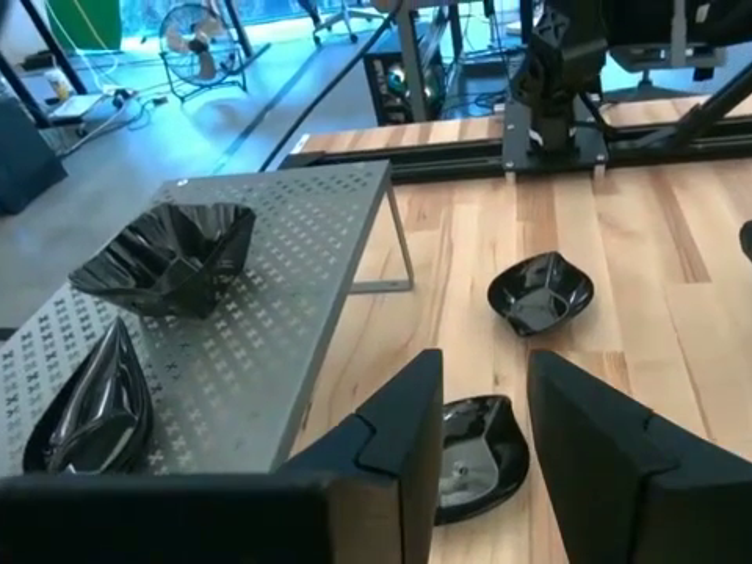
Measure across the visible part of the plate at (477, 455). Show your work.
Actual size: about 7.8 cm
Edge pixels: (480, 513), (489, 396)
Size in pixels = sqrt((489 - 480)^2 + (513 - 396)^2) = 117 px
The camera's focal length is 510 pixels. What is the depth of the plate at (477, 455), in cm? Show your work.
Distance = focal length * actual size / size in pixels = 510 * 7.8 / 117 = 34.0 cm
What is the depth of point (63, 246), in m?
2.299
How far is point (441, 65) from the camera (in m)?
2.474
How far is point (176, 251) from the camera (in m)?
0.351
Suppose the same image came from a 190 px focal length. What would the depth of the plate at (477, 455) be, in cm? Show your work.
Distance = focal length * actual size / size in pixels = 190 * 7.8 / 117 = 12.7 cm
